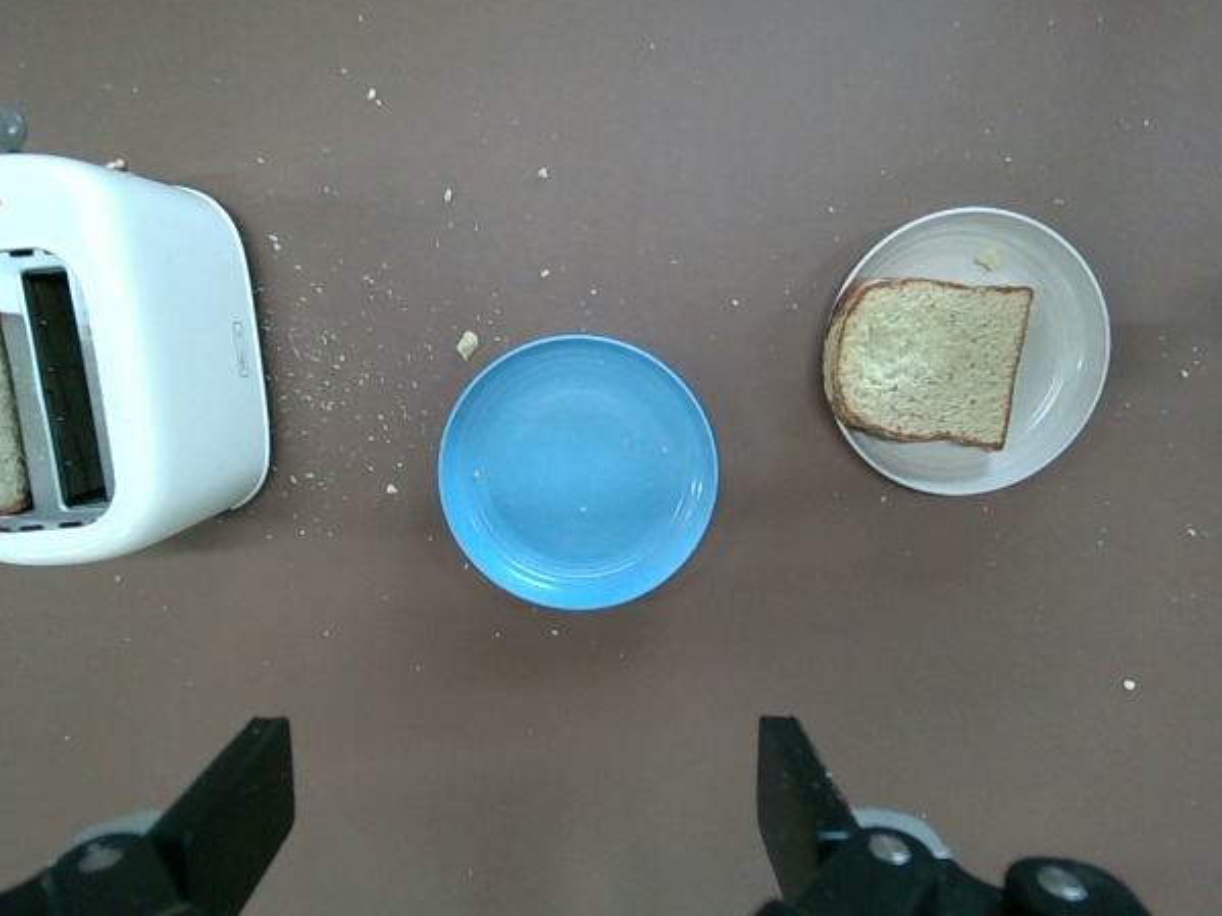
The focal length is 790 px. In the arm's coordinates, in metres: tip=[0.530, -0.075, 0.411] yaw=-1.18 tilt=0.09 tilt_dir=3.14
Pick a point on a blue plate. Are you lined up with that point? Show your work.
Blue plate: at (578, 447)
Where the gripper would land: (583, 423)
Offset right in the image ≈ -0.004 m
Offset up in the image ≈ -0.019 m
Image right, in the arm's axes = (cos(yaw), sin(yaw)) = (cos(-1.18), sin(-1.18)) = (0.381, -0.925)
Image up, in the arm's axes = (-sin(yaw), cos(yaw)) = (0.925, 0.381)
Move = offset right · image right + offset up · image up = -0.004 · (0.381, -0.925) + (-0.019) · (0.925, 0.381) = (-0.019, -0.004) m
New position = tip + move = (0.530, -0.075) + (-0.019, -0.004) = (0.511, -0.079) m
Length of the move = √((-0.019)² + (-0.004)²) = 0.019 m
Lined up (within 0.02 m)? 0.019 < 0.02, so yes
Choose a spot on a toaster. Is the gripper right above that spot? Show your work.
Toaster: at (111, 272)
Where the gripper would land: (583, 423)
Offset right in the image ≈ -0.241 m
Offset up in the image ≈ 0.108 m
Image right, in the arm's axes = (cos(yaw), sin(yaw)) = (cos(-1.18), sin(-1.18)) = (0.381, -0.925)
Image up, in the arm's axes = (-sin(yaw), cos(yaw)) = (0.925, 0.381)
Move = offset right · image right + offset up · image up = -0.241 · (0.381, -0.925) + 0.108 · (0.925, 0.381) = (0.008, 0.264) m
New position = tip + move = (0.530, -0.075) + (0.008, 0.264) = (0.538, 0.189) m
Length of the move = √(0.008² + 0.264²) = 0.264 m
Lined up (within 0.02 m)? 0.264 ≥ 0.02, so no
